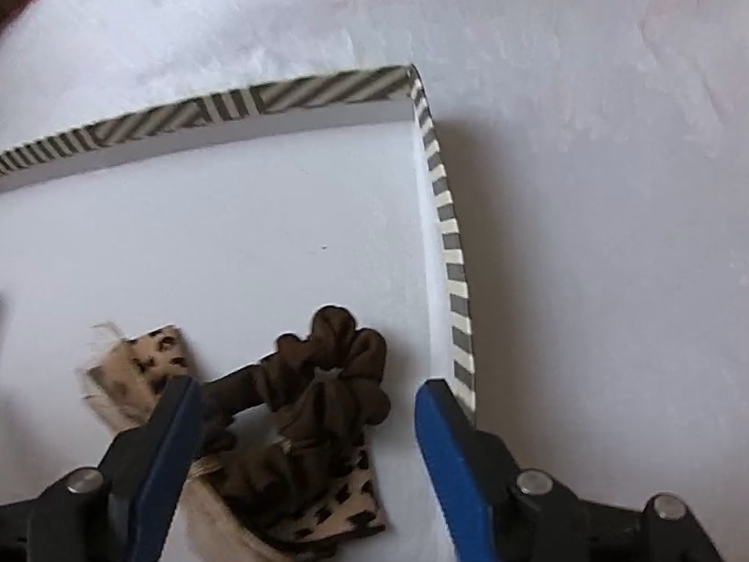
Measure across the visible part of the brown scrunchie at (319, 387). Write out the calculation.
Physical span ≈ 5.2 cm
Opposite edges: (263, 358), (341, 475)
Span in the image = √((341 - 263)² + (475 - 358)²) = 141 px
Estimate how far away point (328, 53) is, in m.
0.273
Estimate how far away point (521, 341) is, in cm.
17.4
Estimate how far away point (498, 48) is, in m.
0.245
